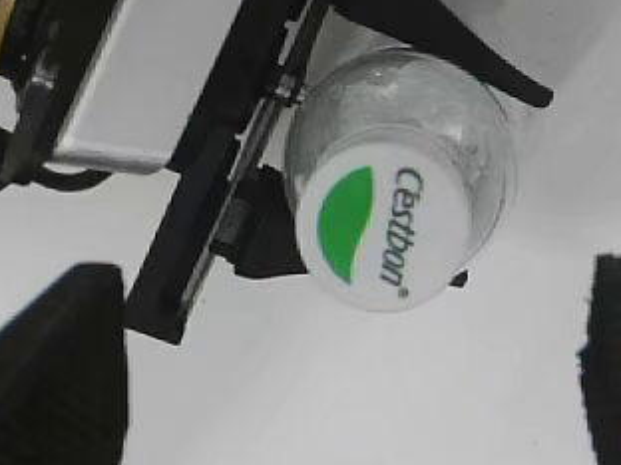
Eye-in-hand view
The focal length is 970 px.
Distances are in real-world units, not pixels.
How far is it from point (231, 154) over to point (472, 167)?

7.3 centimetres

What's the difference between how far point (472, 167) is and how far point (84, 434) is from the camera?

12.5 centimetres

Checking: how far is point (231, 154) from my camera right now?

27.2 centimetres

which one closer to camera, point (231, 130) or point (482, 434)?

Point (231, 130)

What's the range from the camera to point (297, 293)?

35.5 centimetres

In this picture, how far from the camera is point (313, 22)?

26.1 centimetres

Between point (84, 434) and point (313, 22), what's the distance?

17.4 centimetres

